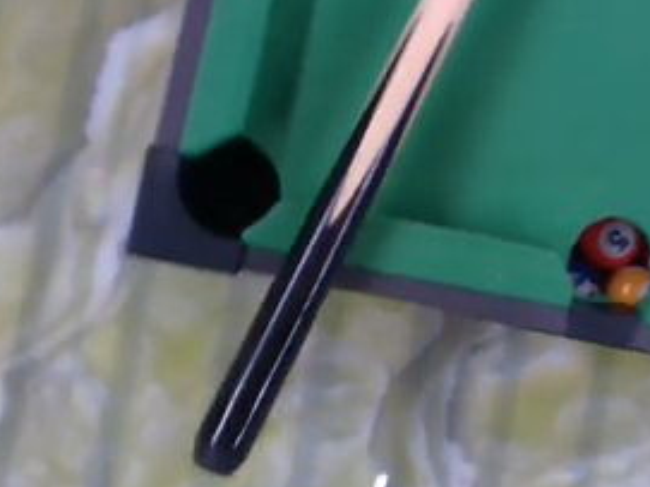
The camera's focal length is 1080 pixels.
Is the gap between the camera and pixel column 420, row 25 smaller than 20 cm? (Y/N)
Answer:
N.
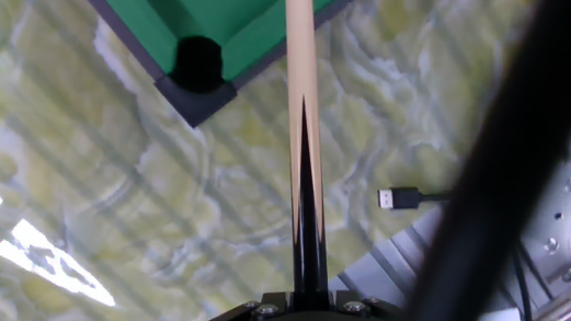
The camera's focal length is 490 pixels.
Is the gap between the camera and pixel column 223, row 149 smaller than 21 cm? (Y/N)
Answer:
N.
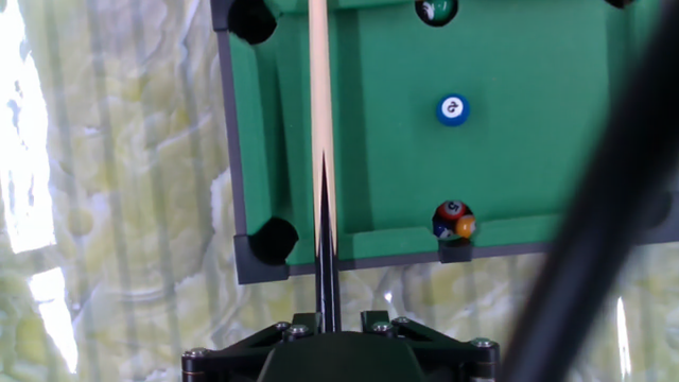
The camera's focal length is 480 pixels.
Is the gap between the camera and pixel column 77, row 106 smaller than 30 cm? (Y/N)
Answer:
N.
